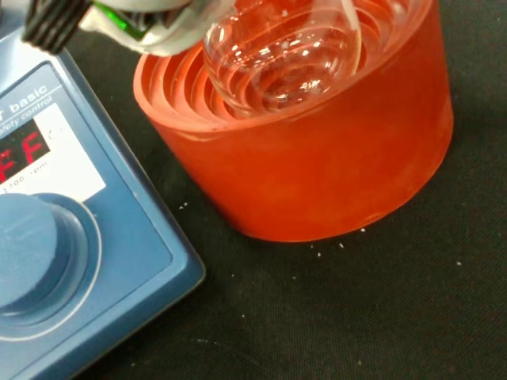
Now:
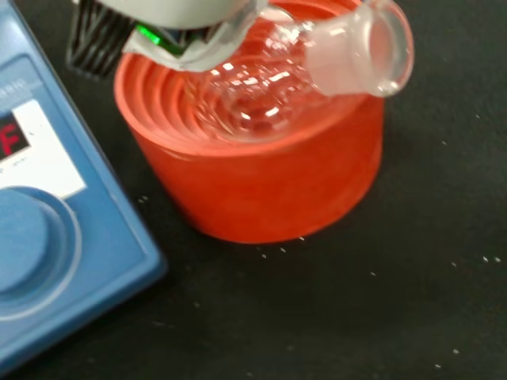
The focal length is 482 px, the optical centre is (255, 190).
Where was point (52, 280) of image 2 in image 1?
[70, 292]
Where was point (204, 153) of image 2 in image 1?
[226, 128]
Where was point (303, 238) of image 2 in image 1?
[364, 230]
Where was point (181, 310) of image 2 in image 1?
[224, 323]
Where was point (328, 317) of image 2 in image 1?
[403, 319]
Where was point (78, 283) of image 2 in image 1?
[100, 294]
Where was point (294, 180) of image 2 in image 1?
[339, 151]
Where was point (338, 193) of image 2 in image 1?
[401, 168]
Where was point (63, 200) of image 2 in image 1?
[82, 202]
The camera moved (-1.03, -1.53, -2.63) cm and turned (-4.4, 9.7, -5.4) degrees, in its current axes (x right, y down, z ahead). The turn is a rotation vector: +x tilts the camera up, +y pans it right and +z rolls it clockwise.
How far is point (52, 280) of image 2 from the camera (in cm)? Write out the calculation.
Match in image 1: (70, 292)
Lens distortion: small
Corrected for the turn = (70, 292) rotated by (4.4, -9.7, 5.4) degrees = (-36, 238)
Parallax in x = -36 - 52 = -88 px
Pixels from centre = -36 - 255 = -291 px
Depth = (focal length × move right - pixels from centre × move ahead) / parallax = (482 × (-1.03) - (-291) × (-2.63)) / (-88) = (-496.46 - 765.33) / (-88) = -1261.79 / (-88) = 14.3 cm
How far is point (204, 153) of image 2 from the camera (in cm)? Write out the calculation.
Match in image 1: (226, 128)
Lens distortion: small
Corrected for the turn = (226, 128) rotated by (4.4, -9.7, 5.4) degrees = (150, 81)
Parallax in y = 81 - 153 = -72 px
Pixels from centre = 81 - 190 = -109 px
Depth = (focal length × move down - pixels from centre × move ahead) / parallax = (482 × (-1.53) - (-109) × (-2.63)) / (-72) = (-737.46 - 286.67) / (-72) = -1024.13 / (-72) = 14.2 cm
